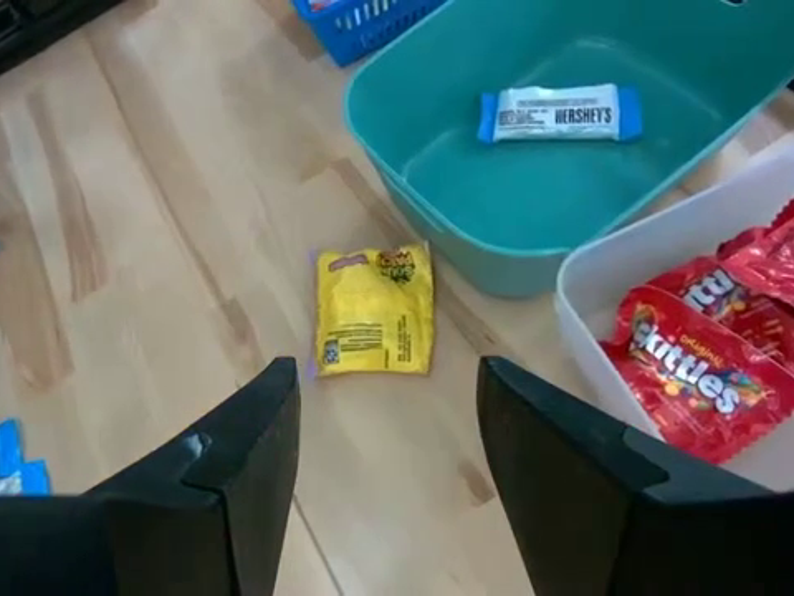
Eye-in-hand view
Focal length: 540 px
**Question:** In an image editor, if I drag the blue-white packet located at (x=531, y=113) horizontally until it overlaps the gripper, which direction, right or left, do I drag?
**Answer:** left

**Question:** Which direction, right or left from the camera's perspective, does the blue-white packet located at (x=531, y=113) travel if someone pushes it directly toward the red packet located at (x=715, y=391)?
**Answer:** right

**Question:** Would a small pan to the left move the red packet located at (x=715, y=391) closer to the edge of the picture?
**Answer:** yes

